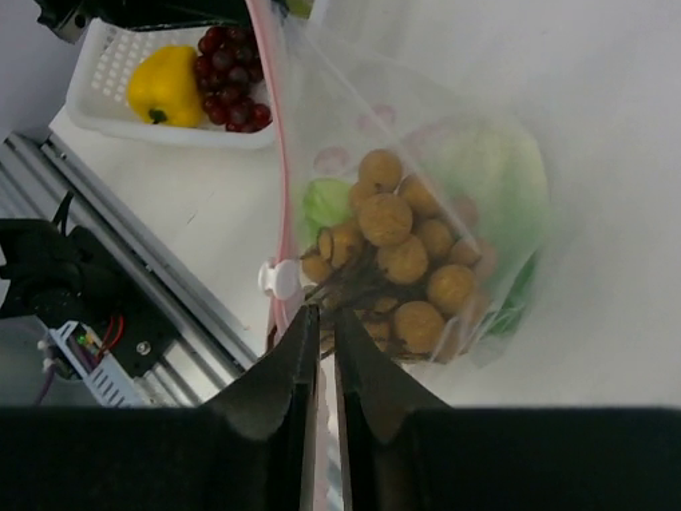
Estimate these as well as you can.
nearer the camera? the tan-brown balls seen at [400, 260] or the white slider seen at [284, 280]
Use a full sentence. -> Depth-wise, of the tan-brown balls seen at [400, 260] and the white slider seen at [284, 280], the nearer is the white slider.
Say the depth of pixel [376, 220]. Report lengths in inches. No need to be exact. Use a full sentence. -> Pixel [376, 220] sits 10 inches from the camera.
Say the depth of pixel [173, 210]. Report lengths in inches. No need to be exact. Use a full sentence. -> In camera coordinates, pixel [173, 210] has a depth of 23 inches.
